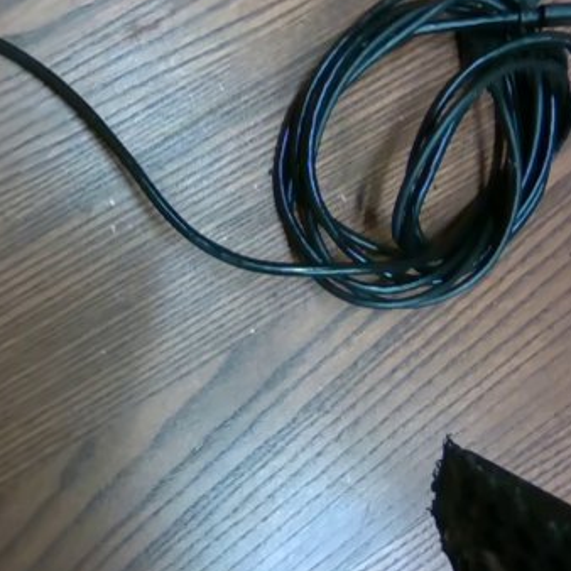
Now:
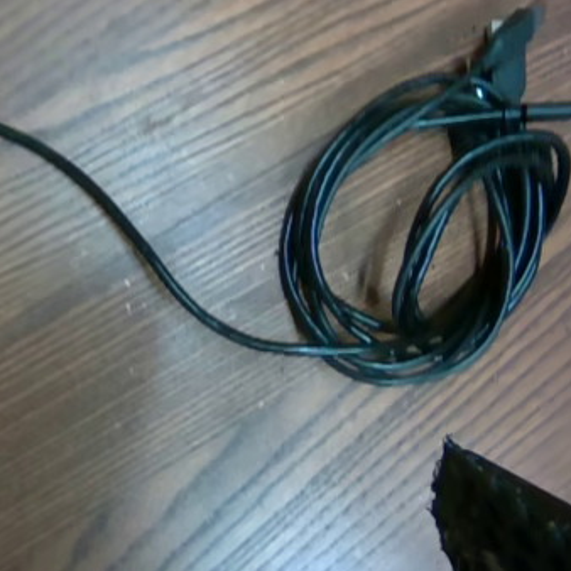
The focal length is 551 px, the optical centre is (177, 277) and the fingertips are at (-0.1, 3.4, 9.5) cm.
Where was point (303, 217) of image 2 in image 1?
[300, 133]
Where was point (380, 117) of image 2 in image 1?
[385, 21]
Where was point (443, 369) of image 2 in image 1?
[442, 292]
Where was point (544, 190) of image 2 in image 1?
[557, 102]
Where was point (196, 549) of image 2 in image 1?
[186, 477]
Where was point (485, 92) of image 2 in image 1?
out of view
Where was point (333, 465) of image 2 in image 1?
[326, 392]
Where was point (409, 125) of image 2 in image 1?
[416, 30]
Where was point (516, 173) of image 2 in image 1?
[528, 81]
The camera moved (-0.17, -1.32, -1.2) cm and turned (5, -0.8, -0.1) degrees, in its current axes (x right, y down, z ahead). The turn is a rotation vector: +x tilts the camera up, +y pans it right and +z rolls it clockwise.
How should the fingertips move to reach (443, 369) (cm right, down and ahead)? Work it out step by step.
Same point in image 1: (442, 292)
Lens distortion: small
Corrected for the turn = (442, 292) rotated by (-5, 0.8, 0.1) degrees = (453, 341)
Shift in y = 341 - 369 = -28 px
Pixels from centre = 341 - 277 = 64 px
Depth = (focal length * move down - pixels from centre * move ahead) / shift = (551 * (-1.32) - 64 * (-1.2)) / (-28) = (-727.32 - (-76.8)) / (-28) = -650.52 / (-28) = 23.2 cm
Right of the camera = (x - centre x) * depth / focal length = (443 - 177) * 23.2 / 551 = 11.2 cm
Down from the camera = (y - centre y) * depth / focal length = (369 - 277) * 23.2 / 551 = 3.9 cm
Offset = (right, down, depth) - fingertips = (11.2, 3.9, 23.2) - (-0.1, 3.4, 9.5) = (11.3, 0.5, 13.7) cm
Would closing now pinch that exact spot? no
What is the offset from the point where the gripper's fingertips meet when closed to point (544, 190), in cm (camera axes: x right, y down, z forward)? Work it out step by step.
Same point in image 1: (557, 102)
Lens distortion: small
Corrected for the turn = (557, 102) rotated by (-5, 0.8, 0.1) degrees = (560, 153)
Shift in y = 153 - 190 = -37 px
Pixels from centre = 153 - 277 = -124 px
Depth = (focal length * move down - pixels from centre * move ahead) / shift = (551 * (-1.32) - (-124) * (-1.2)) / (-37) = (-727.32 - 148.8) / (-37) = -876.12 / (-37) = 23.7 cm
Right of the camera: about 16.0 cm
Down from the camera: about -3.8 cm
Offset = (right, down, depth) - fingertips = (16.0, -3.8, 23.7) - (-0.1, 3.4, 9.5) = (16.1, -7.2, 14.2) cm
Would closing now pinch that exact spot? no
